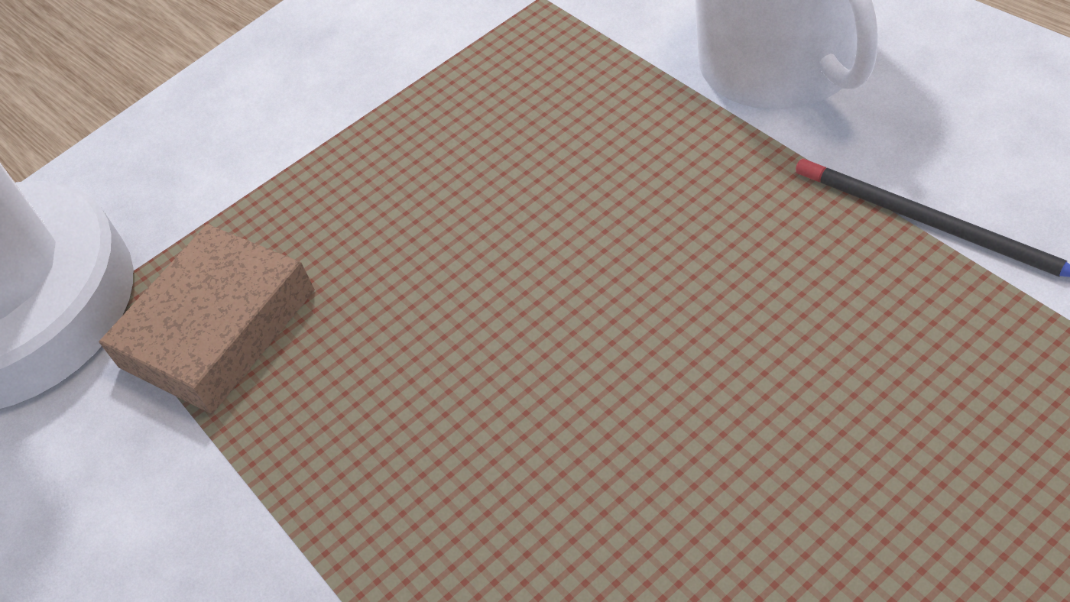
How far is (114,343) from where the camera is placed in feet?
1.871

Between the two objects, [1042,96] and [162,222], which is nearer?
[1042,96]

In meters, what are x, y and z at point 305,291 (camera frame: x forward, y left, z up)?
(0.596, 0.118, 0.005)

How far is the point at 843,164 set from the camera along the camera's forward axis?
1.968 ft

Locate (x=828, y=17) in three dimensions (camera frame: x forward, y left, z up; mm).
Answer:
(587, -148, 143)

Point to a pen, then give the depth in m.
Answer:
(935, 218), 0.559 m

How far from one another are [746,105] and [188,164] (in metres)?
0.322

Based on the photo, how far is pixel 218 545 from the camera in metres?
0.520

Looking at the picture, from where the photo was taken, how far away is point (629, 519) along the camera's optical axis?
19.51 inches

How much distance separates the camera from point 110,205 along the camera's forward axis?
66.9 cm

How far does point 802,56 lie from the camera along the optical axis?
0.603 meters

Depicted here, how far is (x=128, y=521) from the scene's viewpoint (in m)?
0.535

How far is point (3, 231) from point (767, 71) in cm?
39.1

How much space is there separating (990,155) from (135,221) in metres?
0.462

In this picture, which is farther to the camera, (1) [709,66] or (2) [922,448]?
(1) [709,66]

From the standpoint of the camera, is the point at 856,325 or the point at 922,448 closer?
the point at 922,448

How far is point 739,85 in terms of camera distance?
629 mm

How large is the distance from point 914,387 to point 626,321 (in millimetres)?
135
